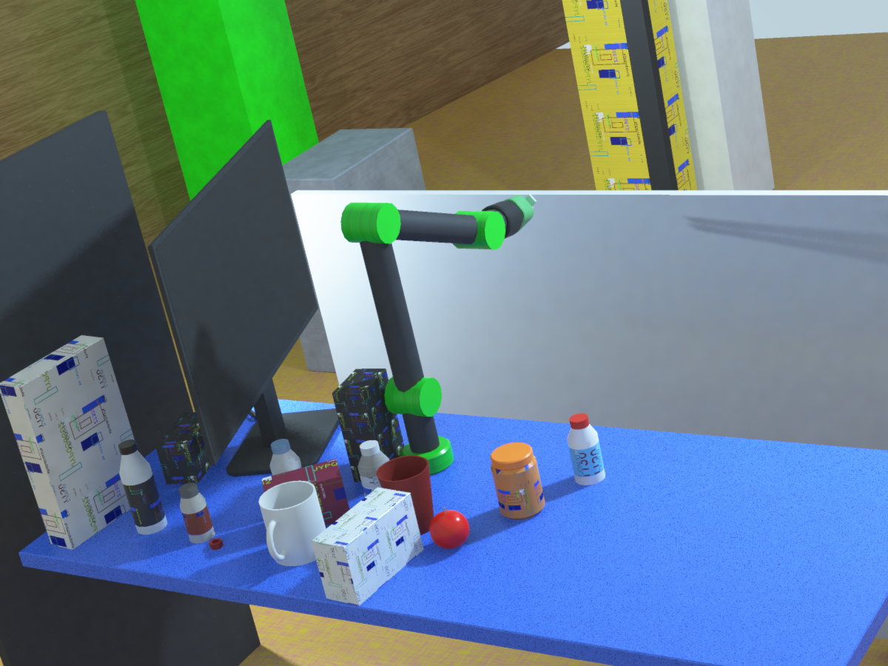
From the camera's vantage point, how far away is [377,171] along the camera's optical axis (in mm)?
4774

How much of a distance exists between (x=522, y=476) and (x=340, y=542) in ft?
1.02

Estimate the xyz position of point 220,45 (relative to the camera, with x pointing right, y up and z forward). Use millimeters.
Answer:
(-722, 931, 5629)

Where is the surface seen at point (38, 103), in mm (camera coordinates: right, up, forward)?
(-1352, 767, 5803)

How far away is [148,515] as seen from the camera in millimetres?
2887

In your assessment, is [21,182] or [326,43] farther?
[326,43]

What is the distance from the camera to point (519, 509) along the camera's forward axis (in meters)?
2.67

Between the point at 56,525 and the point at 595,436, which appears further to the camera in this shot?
the point at 56,525

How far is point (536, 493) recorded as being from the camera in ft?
8.78

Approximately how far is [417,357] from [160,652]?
0.97 metres

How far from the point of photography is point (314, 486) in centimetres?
277.5

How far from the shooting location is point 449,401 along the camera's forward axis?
11.652 feet

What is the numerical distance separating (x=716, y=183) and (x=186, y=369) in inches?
114.83

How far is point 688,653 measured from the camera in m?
2.28

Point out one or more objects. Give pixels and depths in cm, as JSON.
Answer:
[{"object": "bottle", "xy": [140, 490], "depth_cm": 286.9}]

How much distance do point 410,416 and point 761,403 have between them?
2.287 feet

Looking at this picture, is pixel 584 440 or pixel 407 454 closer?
pixel 584 440

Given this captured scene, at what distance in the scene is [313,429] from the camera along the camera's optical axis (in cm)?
312.2
